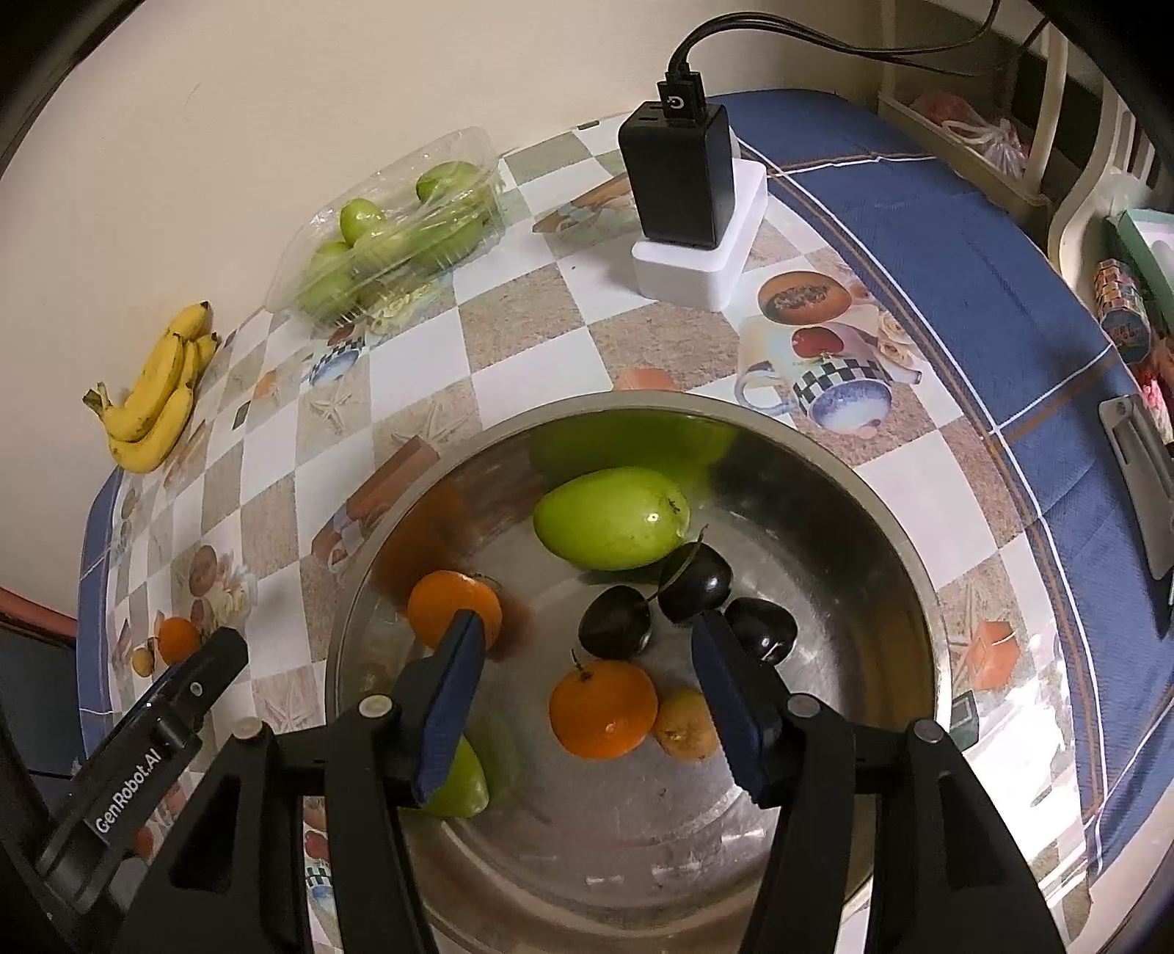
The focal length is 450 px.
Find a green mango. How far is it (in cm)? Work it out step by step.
Location: (621, 518)
Edge pixels: (537, 535), (688, 505)
Span in the image = √((688 - 537)² + (535 - 505)²) = 154 px
Actual span ≈ 5.6 cm
Distance from the camera = focal length × actual span / span in the image = 450 × 5.6 / 154 = 16.4 cm
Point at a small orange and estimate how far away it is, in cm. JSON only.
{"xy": [446, 591], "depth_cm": 15.9}
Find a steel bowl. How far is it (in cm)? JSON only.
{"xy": [642, 849], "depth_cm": 13.7}
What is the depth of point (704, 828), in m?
0.135
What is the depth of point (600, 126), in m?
0.294
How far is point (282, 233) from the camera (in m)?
0.306
